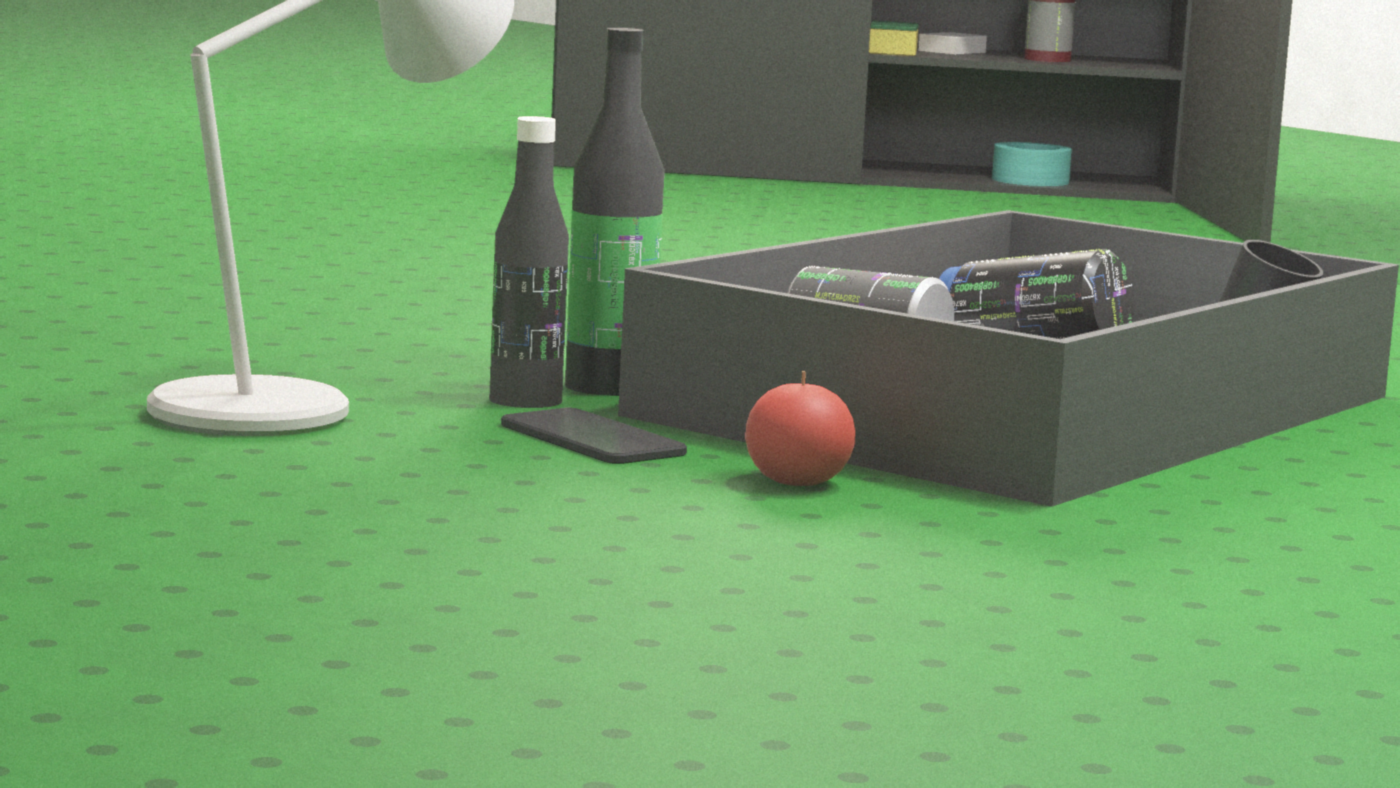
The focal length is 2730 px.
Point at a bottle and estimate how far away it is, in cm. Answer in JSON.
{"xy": [611, 219], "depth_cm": 224.6}
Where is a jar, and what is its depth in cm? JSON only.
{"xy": [1043, 293], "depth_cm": 214.4}
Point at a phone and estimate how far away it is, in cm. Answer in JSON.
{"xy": [594, 435], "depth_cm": 208.5}
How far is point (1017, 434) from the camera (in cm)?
197.7
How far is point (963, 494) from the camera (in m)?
1.991
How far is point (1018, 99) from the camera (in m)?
3.958
